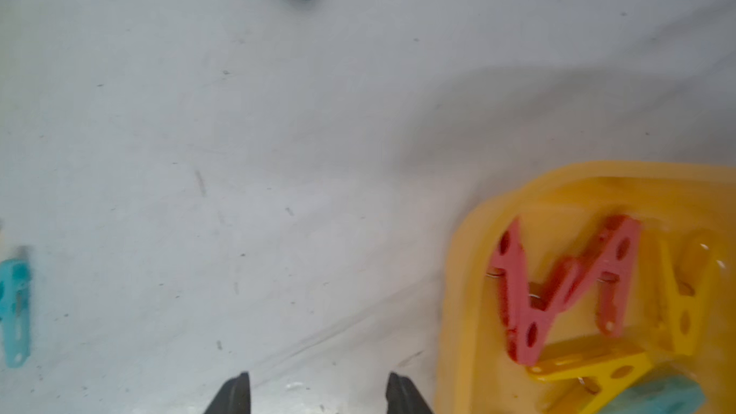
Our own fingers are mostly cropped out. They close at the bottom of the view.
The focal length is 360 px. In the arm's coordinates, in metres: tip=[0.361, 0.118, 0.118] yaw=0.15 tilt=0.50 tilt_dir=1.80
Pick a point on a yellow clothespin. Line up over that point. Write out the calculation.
Yellow clothespin: at (608, 364)
Where the gripper would land: (331, 298)
Offset right in the image ≈ 0.138 m
Offset up in the image ≈ -0.025 m
Image right, in the arm's axes = (cos(yaw), sin(yaw)) = (cos(0.15), sin(0.15)) = (0.989, 0.149)
Image up, in the arm's axes = (-sin(yaw), cos(yaw)) = (-0.149, 0.989)
Move = offset right · image right + offset up · image up = 0.138 · (0.989, 0.149) + (-0.025) · (-0.149, 0.989) = (0.140, -0.004) m
Target = tip + move = (0.361, 0.118) + (0.140, -0.004) = (0.501, 0.114) m
Distance to move = √(0.140² + (-0.004)²) = 0.140 m
Lined up already (within 0.02 m)? 0.140 ≥ 0.02, so no
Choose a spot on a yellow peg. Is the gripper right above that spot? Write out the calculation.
Yellow peg: at (687, 282)
Where the gripper would land: (331, 298)
Offset right in the image ≈ 0.183 m
Offset up in the image ≈ 0.012 m
Image right, in the arm's axes = (cos(yaw), sin(yaw)) = (cos(0.15), sin(0.15)) = (0.989, 0.149)
Image up, in the arm's axes = (-sin(yaw), cos(yaw)) = (-0.149, 0.989)
Move = offset right · image right + offset up · image up = 0.183 · (0.989, 0.149) + 0.012 · (-0.149, 0.989) = (0.179, 0.039) m
Target = tip + move = (0.361, 0.118) + (0.179, 0.039) = (0.540, 0.157) m
Distance to move = √(0.179² + 0.039²) = 0.183 m
Lined up (within 0.02 m)? 0.183 ≥ 0.02, so no
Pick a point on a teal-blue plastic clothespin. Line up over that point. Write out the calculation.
Teal-blue plastic clothespin: at (655, 405)
Where the gripper would land: (331, 298)
Offset right in the image ≈ 0.165 m
Offset up in the image ≈ -0.046 m
Image right, in the arm's axes = (cos(yaw), sin(yaw)) = (cos(0.15), sin(0.15)) = (0.989, 0.149)
Image up, in the arm's axes = (-sin(yaw), cos(yaw)) = (-0.149, 0.989)
Move = offset right · image right + offset up · image up = 0.165 · (0.989, 0.149) + (-0.046) · (-0.149, 0.989) = (0.170, -0.021) m
Target = tip + move = (0.361, 0.118) + (0.170, -0.021) = (0.531, 0.097) m
Distance to move = √(0.170² + (-0.021)²) = 0.171 m
Lined up already (within 0.02 m)? 0.171 ≥ 0.02, so no
